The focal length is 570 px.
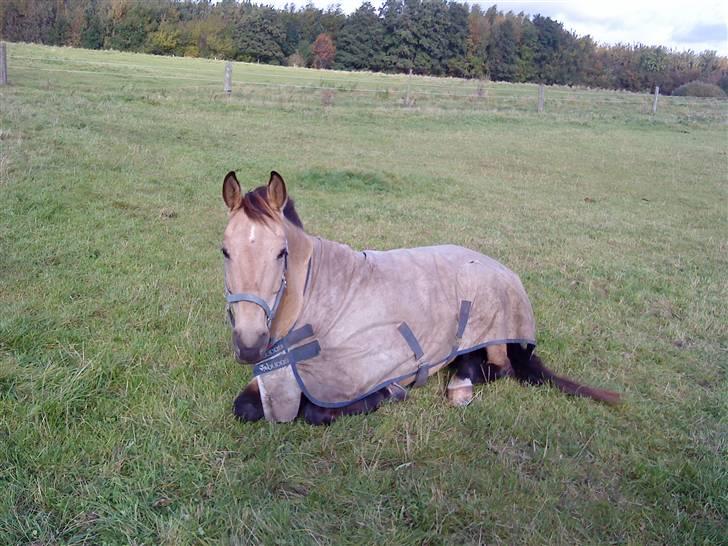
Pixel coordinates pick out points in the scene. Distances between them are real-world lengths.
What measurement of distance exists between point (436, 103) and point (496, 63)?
48.1 m

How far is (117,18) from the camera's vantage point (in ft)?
188

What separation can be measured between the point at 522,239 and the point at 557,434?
465 cm

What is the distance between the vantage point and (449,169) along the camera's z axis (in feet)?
41.3

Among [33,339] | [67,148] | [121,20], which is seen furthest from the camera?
[121,20]

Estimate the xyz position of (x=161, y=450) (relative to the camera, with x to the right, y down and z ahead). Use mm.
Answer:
(-1004, 880, 2811)

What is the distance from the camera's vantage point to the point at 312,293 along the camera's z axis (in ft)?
10.6

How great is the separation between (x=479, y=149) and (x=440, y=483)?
14.2m

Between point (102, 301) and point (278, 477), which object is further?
point (102, 301)

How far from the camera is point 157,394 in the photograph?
3285mm

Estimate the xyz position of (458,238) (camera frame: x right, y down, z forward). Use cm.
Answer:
(121, -44, 729)

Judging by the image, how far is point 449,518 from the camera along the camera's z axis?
99.0 inches

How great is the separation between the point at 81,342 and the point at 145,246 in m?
2.29

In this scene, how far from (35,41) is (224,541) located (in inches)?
2671

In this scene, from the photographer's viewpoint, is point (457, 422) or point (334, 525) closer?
point (334, 525)

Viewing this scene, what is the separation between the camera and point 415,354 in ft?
11.3

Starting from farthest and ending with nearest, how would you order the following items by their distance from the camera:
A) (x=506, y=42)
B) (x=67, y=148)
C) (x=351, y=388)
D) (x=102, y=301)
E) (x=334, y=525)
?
(x=506, y=42) > (x=67, y=148) > (x=102, y=301) > (x=351, y=388) > (x=334, y=525)

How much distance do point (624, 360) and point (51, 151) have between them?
27.7 feet

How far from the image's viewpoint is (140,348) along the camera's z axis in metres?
3.80

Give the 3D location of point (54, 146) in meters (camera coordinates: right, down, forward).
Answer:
(-4.93, -2.01, 9.02)

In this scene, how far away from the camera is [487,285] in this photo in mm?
3828

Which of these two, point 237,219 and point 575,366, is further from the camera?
point 575,366

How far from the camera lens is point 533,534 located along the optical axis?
2439 mm
